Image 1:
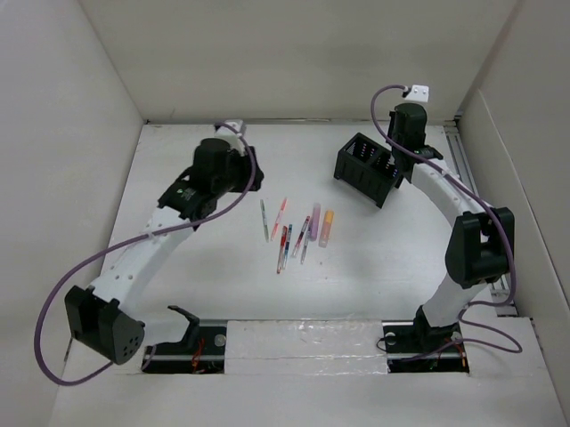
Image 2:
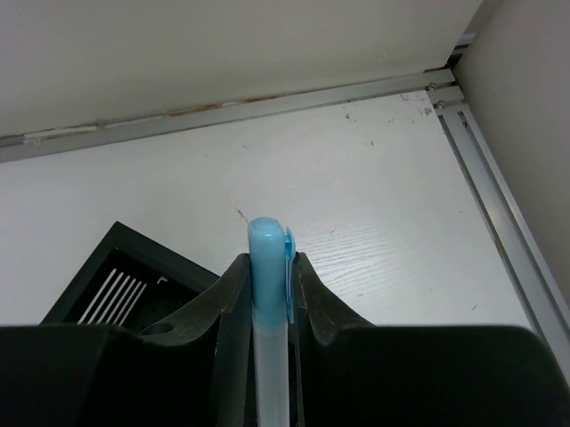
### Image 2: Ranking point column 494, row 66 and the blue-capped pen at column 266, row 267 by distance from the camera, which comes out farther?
point column 494, row 66

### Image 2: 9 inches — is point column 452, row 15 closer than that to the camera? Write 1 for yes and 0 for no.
0

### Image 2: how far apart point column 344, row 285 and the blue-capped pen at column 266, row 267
roughly 9.6 inches

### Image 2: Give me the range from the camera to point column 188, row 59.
roughly 14.4 inches

